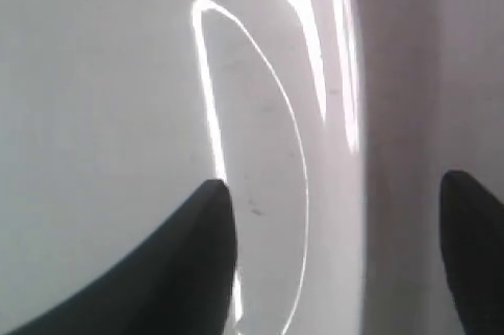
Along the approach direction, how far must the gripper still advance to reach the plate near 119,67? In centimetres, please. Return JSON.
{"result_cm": 9.4}
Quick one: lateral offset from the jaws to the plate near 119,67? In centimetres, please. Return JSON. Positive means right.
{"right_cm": -7.9}
